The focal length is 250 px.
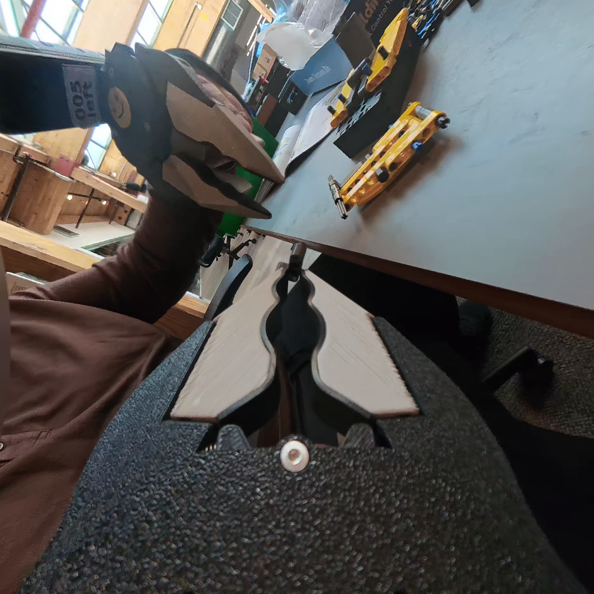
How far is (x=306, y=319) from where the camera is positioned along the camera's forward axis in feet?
1.280

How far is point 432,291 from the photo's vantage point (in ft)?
1.347

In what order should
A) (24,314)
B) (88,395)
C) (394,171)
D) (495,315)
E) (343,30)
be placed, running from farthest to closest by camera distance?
(495,315) → (24,314) → (88,395) → (343,30) → (394,171)

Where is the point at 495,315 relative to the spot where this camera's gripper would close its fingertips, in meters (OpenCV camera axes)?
(0.559, 0.065, 0.548)

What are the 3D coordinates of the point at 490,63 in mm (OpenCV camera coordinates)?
(114, -137, 146)

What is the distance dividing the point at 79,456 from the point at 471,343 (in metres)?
0.833

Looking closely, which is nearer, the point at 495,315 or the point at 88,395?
the point at 88,395

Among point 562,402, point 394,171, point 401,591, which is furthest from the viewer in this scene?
point 562,402

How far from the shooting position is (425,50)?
0.716ft

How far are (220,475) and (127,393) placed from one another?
28.1cm

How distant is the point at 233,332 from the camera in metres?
0.090

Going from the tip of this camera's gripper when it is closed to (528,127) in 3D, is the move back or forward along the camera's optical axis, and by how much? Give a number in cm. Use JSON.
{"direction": "back", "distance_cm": 4.3}

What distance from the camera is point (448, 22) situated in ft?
0.675

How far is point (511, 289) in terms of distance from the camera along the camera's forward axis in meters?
0.090

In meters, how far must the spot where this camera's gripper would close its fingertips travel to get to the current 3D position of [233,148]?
0.100

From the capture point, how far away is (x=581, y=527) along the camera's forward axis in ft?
0.529

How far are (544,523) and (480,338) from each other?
629mm

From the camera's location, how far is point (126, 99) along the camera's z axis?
18.9 centimetres

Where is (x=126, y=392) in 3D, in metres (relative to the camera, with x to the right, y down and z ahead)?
(-0.181, 0.102, 0.265)

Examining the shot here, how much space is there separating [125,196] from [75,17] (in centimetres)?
288.0

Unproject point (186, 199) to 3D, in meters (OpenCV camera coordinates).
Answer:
(-0.093, -0.082, 0.209)

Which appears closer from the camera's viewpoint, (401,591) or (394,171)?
(401,591)

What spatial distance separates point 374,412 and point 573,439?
26.1cm

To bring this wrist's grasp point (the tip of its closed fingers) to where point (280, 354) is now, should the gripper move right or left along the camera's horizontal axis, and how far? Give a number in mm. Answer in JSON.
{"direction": "left", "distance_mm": 24}

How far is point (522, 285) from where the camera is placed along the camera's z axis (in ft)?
0.288

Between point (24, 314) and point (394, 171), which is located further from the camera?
point (24, 314)

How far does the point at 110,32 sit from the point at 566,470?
6.552m
